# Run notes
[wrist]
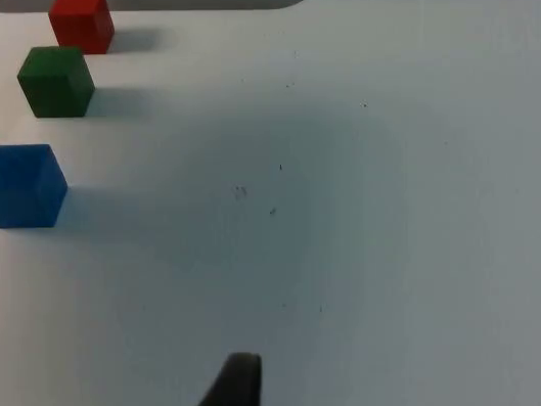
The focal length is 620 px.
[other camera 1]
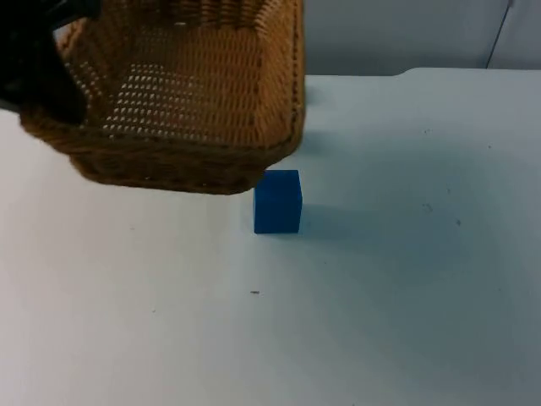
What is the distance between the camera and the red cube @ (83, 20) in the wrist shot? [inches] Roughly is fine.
27
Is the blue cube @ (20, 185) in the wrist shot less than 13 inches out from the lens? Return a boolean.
false
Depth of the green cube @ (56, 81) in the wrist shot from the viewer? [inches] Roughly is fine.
24
